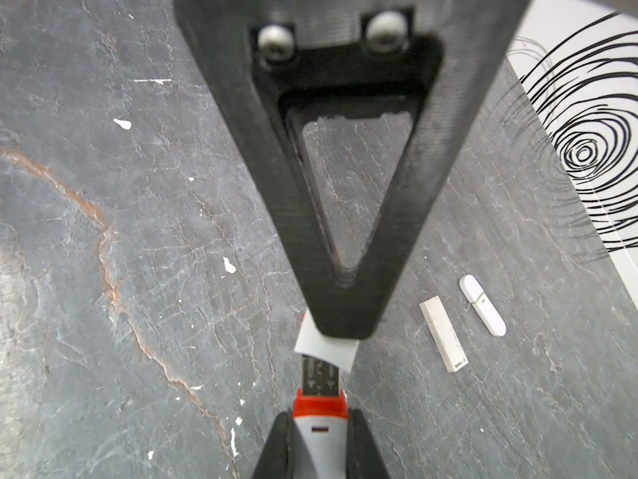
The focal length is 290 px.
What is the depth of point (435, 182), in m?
0.061
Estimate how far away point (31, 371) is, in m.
0.142
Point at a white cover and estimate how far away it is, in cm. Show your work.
Location: (325, 350)
Endpoints: (299, 330), (355, 353)
Size in pixels = √((355 - 299)² + (353 - 330)²) = 61 px
Actual size ≈ 1.8 cm
Depth = focal length · actual size / size in pixels = 290 · 1.8 / 61 = 8.6 cm
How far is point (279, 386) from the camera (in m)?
0.184
